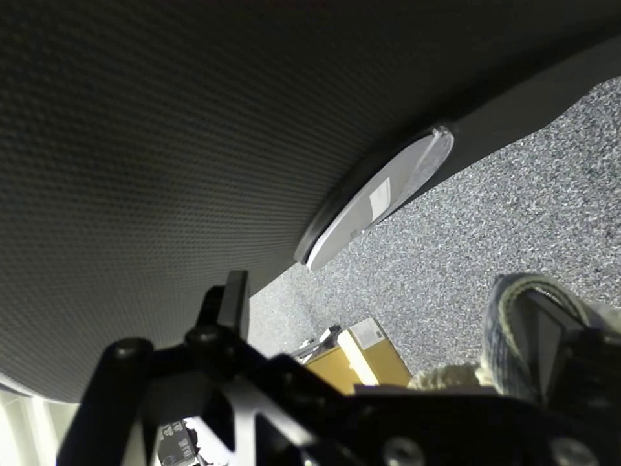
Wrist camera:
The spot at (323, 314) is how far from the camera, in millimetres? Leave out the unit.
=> 2462
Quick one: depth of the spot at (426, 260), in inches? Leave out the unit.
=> 59.4
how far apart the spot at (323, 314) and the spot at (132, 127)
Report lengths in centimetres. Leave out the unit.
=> 240.2
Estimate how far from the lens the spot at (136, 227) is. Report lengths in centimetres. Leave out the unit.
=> 13.9
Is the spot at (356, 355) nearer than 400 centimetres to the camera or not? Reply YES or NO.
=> YES
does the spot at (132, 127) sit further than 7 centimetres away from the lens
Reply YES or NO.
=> YES
